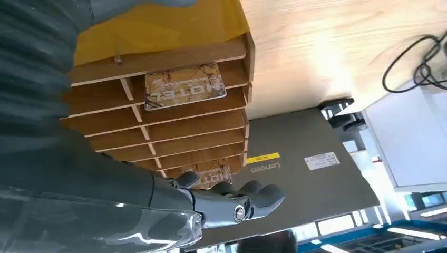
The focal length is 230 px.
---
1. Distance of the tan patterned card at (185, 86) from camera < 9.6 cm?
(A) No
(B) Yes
A
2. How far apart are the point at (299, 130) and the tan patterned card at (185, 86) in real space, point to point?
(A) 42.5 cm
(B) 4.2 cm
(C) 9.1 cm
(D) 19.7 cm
A
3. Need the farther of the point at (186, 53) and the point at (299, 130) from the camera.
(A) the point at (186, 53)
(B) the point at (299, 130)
B
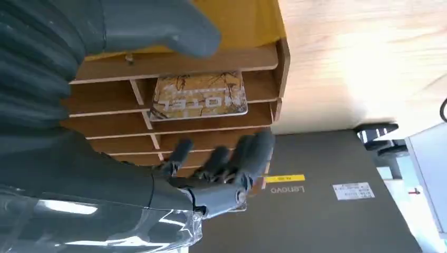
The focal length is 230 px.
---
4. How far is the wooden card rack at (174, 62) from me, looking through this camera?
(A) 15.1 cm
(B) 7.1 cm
A
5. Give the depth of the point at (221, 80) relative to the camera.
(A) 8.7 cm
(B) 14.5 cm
B
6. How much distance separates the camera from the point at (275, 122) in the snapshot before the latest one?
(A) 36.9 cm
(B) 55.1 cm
B
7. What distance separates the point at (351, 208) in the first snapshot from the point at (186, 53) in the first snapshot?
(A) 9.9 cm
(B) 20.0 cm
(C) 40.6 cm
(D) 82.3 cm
C
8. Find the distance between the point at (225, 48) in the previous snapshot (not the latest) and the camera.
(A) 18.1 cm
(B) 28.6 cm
A
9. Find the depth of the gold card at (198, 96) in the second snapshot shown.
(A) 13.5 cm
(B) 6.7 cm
A
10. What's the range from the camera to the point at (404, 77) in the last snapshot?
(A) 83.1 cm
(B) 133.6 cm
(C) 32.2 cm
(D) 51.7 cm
C
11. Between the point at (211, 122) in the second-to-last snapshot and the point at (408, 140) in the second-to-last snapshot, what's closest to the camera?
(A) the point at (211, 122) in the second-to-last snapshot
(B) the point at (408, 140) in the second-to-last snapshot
A
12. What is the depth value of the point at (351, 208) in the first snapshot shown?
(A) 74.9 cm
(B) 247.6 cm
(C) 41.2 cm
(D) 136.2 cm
C
